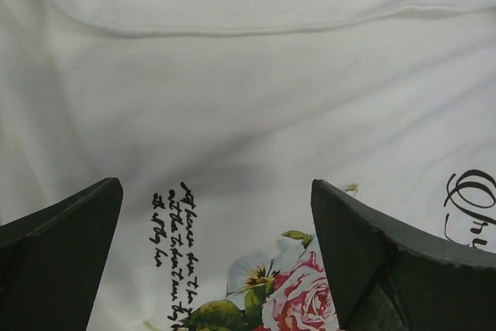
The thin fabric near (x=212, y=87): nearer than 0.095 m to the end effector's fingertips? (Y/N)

Y.

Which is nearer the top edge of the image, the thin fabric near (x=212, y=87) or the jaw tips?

The thin fabric near (x=212, y=87).

